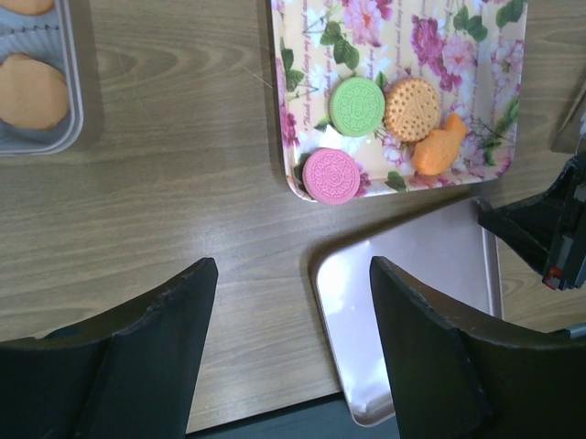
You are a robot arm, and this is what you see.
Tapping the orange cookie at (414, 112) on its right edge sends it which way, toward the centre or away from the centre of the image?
toward the centre
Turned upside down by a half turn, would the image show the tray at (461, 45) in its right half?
no
